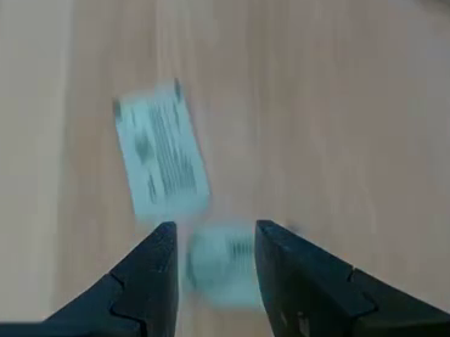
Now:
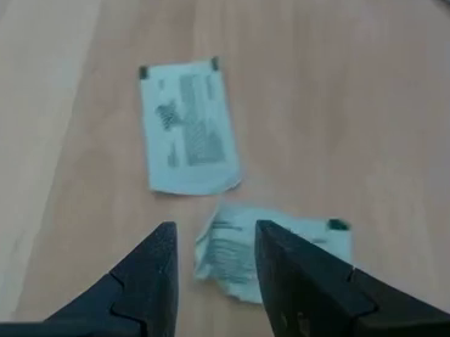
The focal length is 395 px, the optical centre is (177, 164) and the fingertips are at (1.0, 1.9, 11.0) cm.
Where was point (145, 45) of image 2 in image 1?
[113, 76]
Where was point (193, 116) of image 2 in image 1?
[165, 146]
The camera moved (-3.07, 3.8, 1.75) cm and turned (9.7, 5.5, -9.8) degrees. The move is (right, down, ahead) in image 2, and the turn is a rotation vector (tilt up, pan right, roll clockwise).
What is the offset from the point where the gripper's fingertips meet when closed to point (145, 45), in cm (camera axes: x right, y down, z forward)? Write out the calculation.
In image 1: (113, 76)
Lens distortion: small
Without the rotation = (113, 76) rotated by (-9.7, -5.5, 9.8) degrees = (86, 130)
Shift in y = 130 - 45 = 85 px
Pixels from centre = 130 - 164 = -34 px
Depth = (focal length * move down - pixels from centre * move ahead) / shift = (395 * 3.8 - (-34) * 1.75) / 85 = (1501 - (-59.5)) / 85 = 1560.5 / 85 = 18.4 cm
Right of the camera = (x - centre x) * depth / focal length = (145 - 177) * 18.4 / 395 = -1.5 cm
Down from the camera = (y - centre y) * depth / focal length = (45 - 164) * 18.4 / 395 = -5.5 cm
From the fingertips = (right, down, depth) - fingertips = (-1.5, -5.5, 18.4) - (1.0, 1.9, 11.0) = (-2.5, -7.4, 7.4) cm
Would closing now pinch that exact spot? no
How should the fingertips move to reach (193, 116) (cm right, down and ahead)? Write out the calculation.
In image 1: (165, 146)
Lens distortion: small
Without the rotation = (165, 146) rotated by (-9.7, -5.5, 9.8) degrees = (124, 208)
Shift in y = 208 - 116 = 92 px
Pixels from centre = 208 - 164 = 44 px
Depth = (focal length * move down - pixels from centre * move ahead) / shift = (395 * 3.8 - 44 * 1.75) / 92 = (1501 - 77) / 92 = 1424 / 92 = 15.5 cm
Right of the camera = (x - centre x) * depth / focal length = (193 - 177) * 15.5 / 395 = 0.6 cm
Down from the camera = (y - centre y) * depth / focal length = (116 - 164) * 15.5 / 395 = -1.9 cm
From the fingertips = (right, down, depth) - fingertips = (0.6, -1.9, 15.5) - (1.0, 1.9, 11.0) = (-0.4, -3.8, 4.5) cm
Would closing now pinch that exact spot? no
